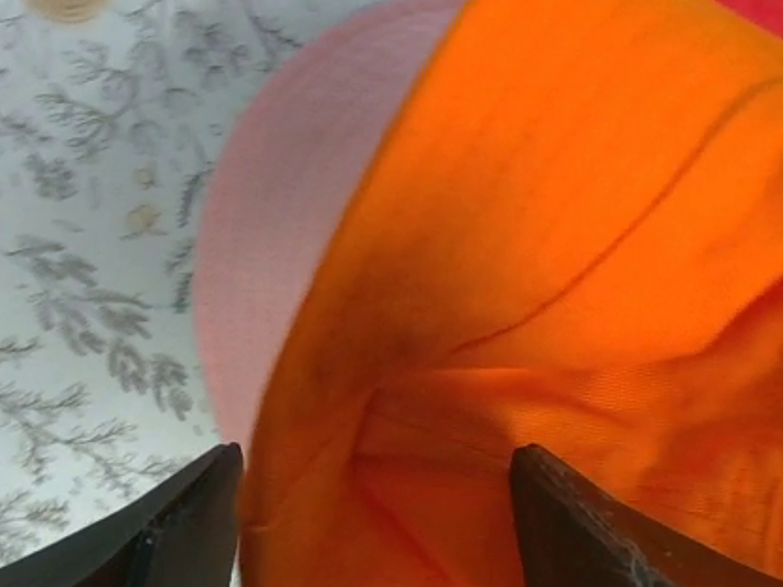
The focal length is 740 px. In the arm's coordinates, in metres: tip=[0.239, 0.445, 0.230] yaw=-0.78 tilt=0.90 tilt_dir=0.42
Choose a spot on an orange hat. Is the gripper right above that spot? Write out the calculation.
Orange hat: pixel (655, 247)
Spot straight below the gripper: (376, 456)
Gap right in the picture ≈ 0.045 m
Gap up in the picture ≈ 0.041 m
Picture right, in the arm's axes = (cos(yaw), sin(yaw)) = (cos(-0.78), sin(-0.78)) = (0.711, -0.703)
Picture up, in the arm's axes = (-sin(yaw), cos(yaw)) = (0.703, 0.711)
Move = gap right × picture right + gap up × picture up = 0.045 × (0.711, -0.703) + 0.041 × (0.703, 0.711) = (0.061, -0.002) m
Goal = tip + move = (0.239, 0.445) + (0.061, -0.002) = (0.300, 0.443) m
Length of the move = √(0.061² + (-0.002)²) = 0.061 m
Lined up (within 0.02 m)? 0.061 ≥ 0.02, so no
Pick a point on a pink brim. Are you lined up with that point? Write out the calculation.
Pink brim: pixel (303, 143)
Spot straight below the gripper: (376, 456)
Gap right in the picture ≈ 0.016 m (measured parallel to the ground, though from here the point appears left of the landing spot)
Gap up in the picture ≈ 0.083 m
Picture right, in the arm's axes = (cos(yaw), sin(yaw)) = (cos(-0.78), sin(-0.78)) = (0.711, -0.703)
Picture up, in the arm's axes = (-sin(yaw), cos(yaw)) = (0.703, 0.711)
Move = gap right × picture right + gap up × picture up = 0.016 × (0.711, -0.703) + 0.083 × (0.703, 0.711) = (0.070, 0.048) m
Goal = tip + move = (0.239, 0.445) + (0.070, 0.048) = (0.309, 0.493) m
Length of the move = √(0.070² + 0.048²) = 0.085 m
Lined up (within 0.02 m)? 0.085 ≥ 0.02, so no
